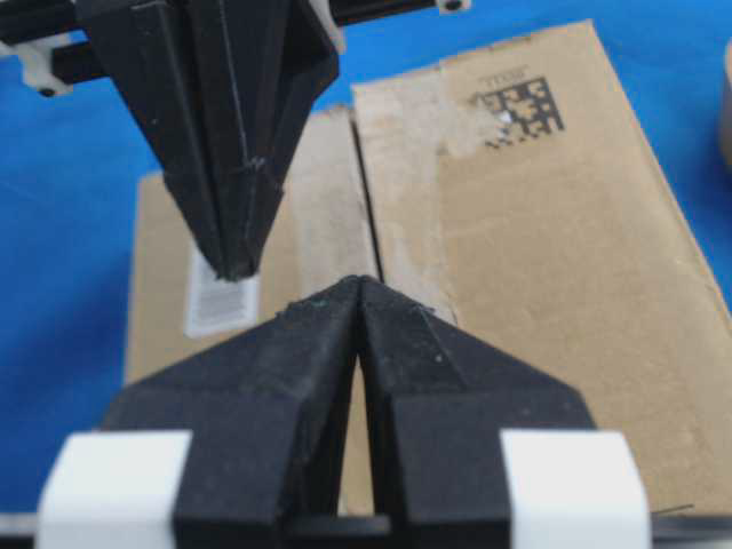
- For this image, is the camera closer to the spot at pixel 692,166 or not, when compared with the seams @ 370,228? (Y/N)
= N
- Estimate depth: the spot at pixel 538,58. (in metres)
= 0.289
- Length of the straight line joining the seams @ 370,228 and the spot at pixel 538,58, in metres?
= 0.096
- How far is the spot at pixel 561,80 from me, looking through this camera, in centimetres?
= 27.9
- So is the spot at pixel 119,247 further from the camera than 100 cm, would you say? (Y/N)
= N
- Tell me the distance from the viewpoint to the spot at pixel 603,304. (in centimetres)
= 22.7
